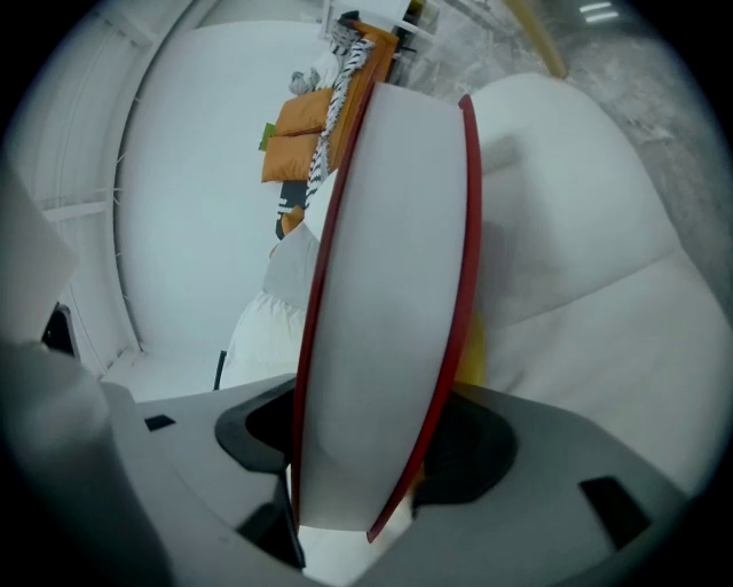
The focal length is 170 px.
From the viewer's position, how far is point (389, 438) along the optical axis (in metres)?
0.067

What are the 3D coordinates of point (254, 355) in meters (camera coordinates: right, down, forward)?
(-0.314, 0.187, 0.417)

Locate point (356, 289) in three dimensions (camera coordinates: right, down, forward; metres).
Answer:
(-0.004, 0.000, 0.070)

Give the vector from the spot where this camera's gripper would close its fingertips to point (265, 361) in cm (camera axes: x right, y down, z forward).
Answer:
(-26.3, 13.9, 29.4)

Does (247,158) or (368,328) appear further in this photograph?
(247,158)

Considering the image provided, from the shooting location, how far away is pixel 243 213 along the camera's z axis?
125.3 centimetres

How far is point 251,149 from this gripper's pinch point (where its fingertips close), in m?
1.823

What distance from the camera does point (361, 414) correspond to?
6.9 cm

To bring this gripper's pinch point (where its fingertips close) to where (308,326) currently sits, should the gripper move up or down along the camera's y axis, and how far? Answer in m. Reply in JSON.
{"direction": "up", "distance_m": 0.037}

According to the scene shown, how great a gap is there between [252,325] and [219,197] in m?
1.474

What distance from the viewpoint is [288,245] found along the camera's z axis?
1.606ft

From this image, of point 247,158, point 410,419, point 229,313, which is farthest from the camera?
point 229,313

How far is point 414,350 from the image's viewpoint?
2.67 inches

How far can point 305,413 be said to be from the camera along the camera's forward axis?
7.1cm

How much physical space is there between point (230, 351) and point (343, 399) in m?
0.607

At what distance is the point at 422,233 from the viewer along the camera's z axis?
0.068m

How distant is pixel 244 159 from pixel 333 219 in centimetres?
177.6

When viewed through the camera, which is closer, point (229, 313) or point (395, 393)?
point (395, 393)

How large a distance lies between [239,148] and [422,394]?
190.2cm

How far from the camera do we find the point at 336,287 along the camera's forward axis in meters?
0.071

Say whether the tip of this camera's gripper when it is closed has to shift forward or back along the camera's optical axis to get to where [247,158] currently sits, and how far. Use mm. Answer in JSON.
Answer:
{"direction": "forward", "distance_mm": 967}

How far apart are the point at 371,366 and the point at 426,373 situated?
0.024 m

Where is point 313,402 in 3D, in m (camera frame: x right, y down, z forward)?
(-0.025, 0.054, 0.071)

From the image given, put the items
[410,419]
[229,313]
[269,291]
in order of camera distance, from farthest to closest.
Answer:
[229,313] > [269,291] > [410,419]

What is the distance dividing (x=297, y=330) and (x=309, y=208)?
34.5 centimetres

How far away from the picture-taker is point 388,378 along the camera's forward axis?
2.68 inches

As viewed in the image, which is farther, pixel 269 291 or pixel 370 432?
pixel 269 291
